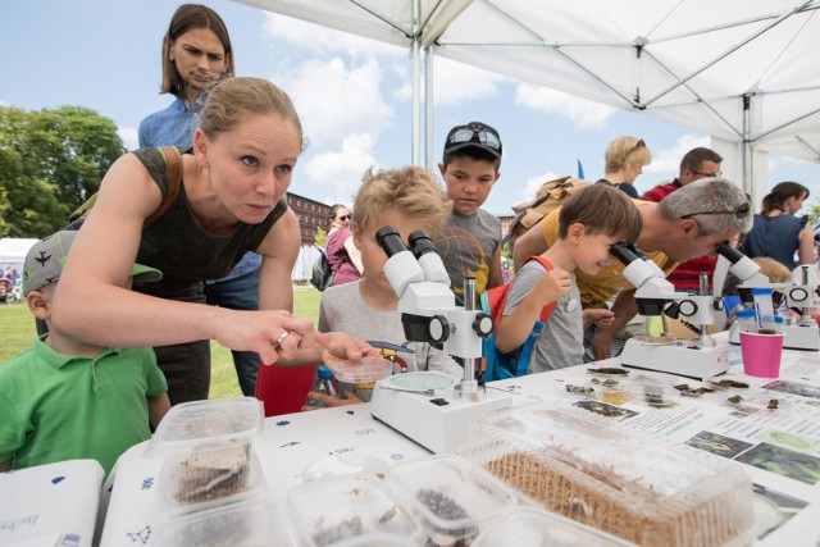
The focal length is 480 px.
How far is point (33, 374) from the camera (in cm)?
83.7
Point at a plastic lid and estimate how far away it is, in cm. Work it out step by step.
Location: (209, 423)
Opposite edges: (154, 433), (262, 413)
Apparent size = sqrt((262 - 154)**2 + (433 - 413)**2) = 110 px
Actual size ~ 12.9 cm
Depth = focal length * actual size / apparent size = 480 * 12.9 / 110 = 56.3 cm
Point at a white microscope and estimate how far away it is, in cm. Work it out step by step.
Location: (447, 333)
Opposite edges: (417, 231), (447, 451)
Apparent size = sqrt((447 - 417)**2 + (451 - 231)**2) = 222 px
Actual size ~ 32.1 cm
Depth = focal length * actual size / apparent size = 480 * 32.1 / 222 = 69.4 cm
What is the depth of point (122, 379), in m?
0.90
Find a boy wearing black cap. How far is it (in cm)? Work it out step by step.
Location: (467, 215)
Opposite edges: (470, 122), (475, 302)
Apparent size = sqrt((475 - 470)**2 + (302 - 122)**2) = 180 px
Actual size ~ 55.4 cm
Depth = focal length * actual size / apparent size = 480 * 55.4 / 180 = 147.7 cm
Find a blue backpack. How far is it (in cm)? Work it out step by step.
Location: (522, 354)
Opposite edges: (500, 379), (528, 258)
Apparent size = sqrt((528 - 500)**2 + (379 - 258)**2) = 124 px
Actual size ~ 32.0 cm
Depth = focal length * actual size / apparent size = 480 * 32.0 / 124 = 123.9 cm
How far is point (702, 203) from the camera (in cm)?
145.6
